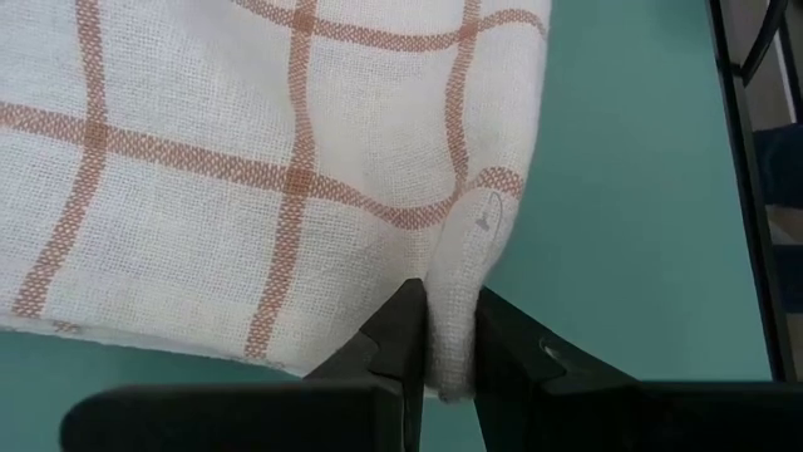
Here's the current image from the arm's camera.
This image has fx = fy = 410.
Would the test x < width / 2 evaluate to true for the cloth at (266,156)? yes
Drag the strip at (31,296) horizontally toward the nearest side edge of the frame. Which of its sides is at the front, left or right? left
